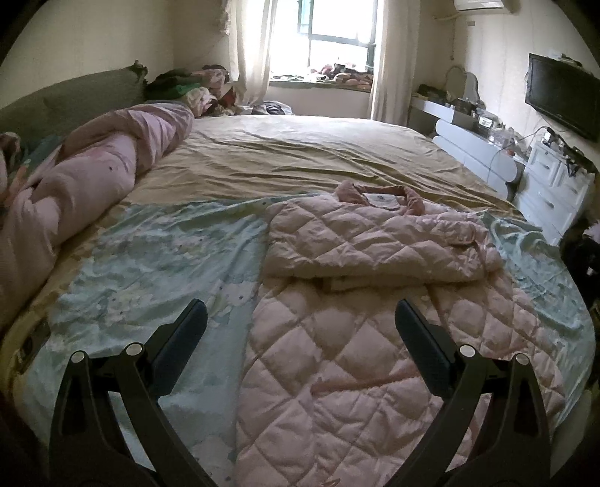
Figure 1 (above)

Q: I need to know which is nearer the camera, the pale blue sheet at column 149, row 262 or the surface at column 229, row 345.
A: The surface at column 229, row 345.
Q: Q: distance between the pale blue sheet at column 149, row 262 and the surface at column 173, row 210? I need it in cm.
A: About 18.1 cm.
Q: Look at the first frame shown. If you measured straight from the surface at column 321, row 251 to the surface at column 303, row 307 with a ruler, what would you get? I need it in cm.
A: About 9.2 cm.
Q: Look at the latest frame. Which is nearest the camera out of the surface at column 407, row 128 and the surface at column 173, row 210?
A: The surface at column 173, row 210.
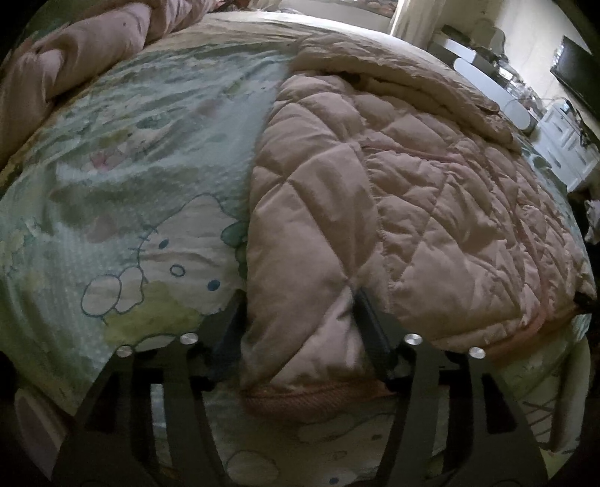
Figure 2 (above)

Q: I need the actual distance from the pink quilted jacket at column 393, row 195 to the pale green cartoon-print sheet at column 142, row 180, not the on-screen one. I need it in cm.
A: About 20.1 cm.
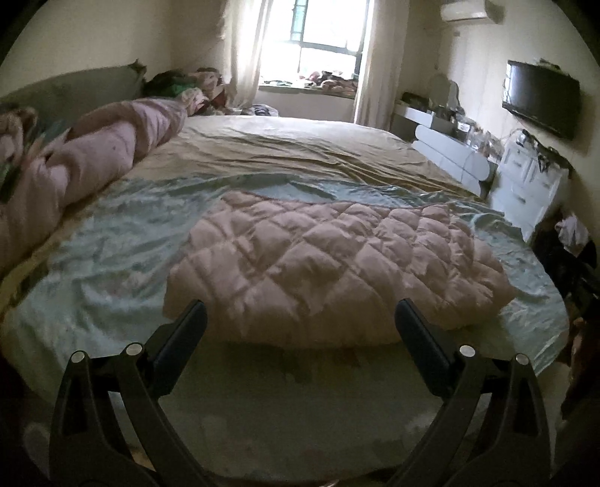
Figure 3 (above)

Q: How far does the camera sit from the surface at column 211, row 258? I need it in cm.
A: About 24.7 cm.
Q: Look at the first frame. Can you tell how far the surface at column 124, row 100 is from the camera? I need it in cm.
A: About 107.2 cm.
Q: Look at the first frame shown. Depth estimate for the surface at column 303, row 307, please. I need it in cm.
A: About 31.1 cm.
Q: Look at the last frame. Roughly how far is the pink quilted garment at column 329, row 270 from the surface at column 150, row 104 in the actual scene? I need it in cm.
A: About 113.6 cm.
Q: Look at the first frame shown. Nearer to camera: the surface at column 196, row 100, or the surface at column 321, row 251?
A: The surface at column 321, row 251.
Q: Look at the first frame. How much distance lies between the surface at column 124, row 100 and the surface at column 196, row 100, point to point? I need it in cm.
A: About 58.7 cm.
